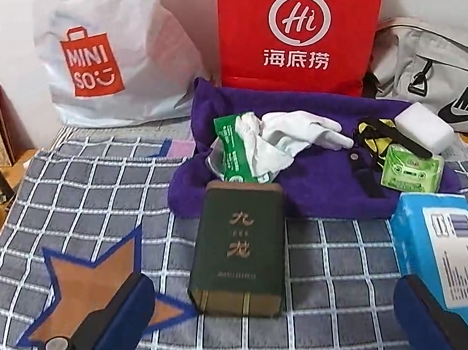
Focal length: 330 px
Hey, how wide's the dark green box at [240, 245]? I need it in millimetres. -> 77 millimetres
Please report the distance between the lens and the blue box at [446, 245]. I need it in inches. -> 11.6 inches
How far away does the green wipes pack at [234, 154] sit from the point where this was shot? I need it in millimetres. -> 403 millimetres
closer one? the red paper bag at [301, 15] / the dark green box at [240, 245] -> the dark green box
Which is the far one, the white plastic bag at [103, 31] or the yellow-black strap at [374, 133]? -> the yellow-black strap
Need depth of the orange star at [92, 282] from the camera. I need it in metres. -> 0.297 metres
